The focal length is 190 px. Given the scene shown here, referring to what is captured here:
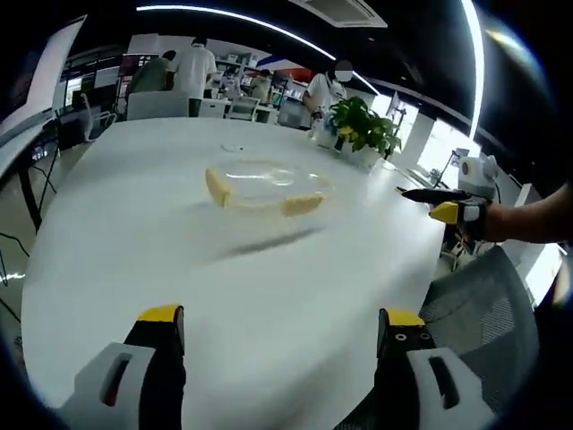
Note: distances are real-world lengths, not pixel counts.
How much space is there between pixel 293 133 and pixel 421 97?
18.450 ft

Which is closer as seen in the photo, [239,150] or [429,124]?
[239,150]

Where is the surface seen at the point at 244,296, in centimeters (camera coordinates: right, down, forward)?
(-3.9, 7.5, 17.9)

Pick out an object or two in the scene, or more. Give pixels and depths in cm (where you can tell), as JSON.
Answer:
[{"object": "clear plastic food container", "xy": [261, 185]}, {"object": "potted green plant", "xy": [363, 127], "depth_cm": 73.5}, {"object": "grey mesh chair", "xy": [488, 313]}, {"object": "white table", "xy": [152, 260], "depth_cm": 17.2}]

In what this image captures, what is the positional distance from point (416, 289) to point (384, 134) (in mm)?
733

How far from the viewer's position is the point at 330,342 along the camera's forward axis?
0.160 m

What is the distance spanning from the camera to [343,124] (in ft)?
2.525

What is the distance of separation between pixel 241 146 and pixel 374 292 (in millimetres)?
548

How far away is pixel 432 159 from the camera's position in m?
4.011

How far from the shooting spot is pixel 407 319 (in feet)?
0.250

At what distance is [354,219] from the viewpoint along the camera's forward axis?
0.388 m

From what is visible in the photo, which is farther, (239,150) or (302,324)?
(239,150)

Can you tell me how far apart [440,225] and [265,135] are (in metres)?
0.892

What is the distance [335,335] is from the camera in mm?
168

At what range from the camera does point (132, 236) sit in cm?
18.3

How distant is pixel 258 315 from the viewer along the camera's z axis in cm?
16.6

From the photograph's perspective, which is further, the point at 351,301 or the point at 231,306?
the point at 351,301

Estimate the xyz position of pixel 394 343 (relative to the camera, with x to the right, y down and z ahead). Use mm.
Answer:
(50, 55, 62)
